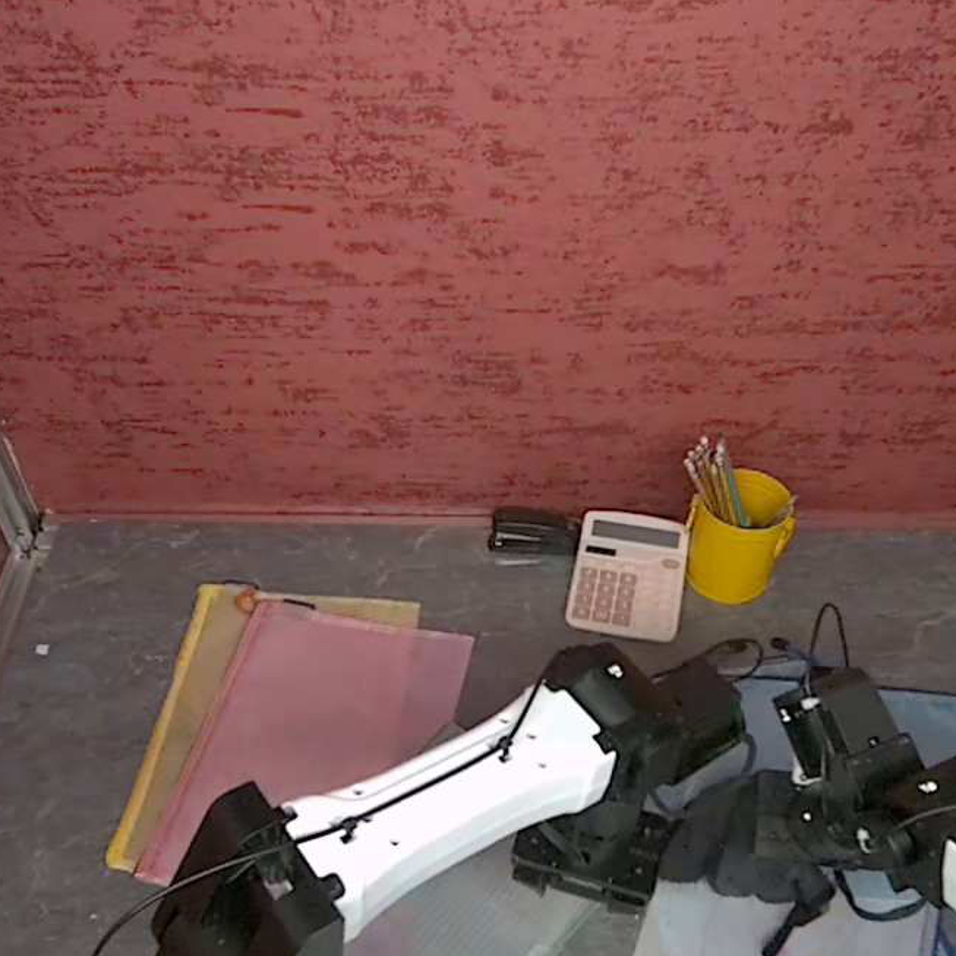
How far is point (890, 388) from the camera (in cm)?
111.4
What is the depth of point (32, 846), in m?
0.971
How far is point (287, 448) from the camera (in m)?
1.180
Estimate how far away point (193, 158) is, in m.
0.925
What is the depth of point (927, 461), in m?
1.190
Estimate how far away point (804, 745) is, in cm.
69.1
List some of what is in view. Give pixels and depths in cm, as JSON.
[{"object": "black stapler", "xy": [517, 535], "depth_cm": 120.4}, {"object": "yellow mug", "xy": [731, 559], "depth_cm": 112.3}, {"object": "pencils in mug", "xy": [710, 469], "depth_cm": 105.6}]
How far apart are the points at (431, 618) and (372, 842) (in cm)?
63.6
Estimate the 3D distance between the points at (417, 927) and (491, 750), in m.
0.403
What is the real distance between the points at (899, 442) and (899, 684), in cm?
27.7
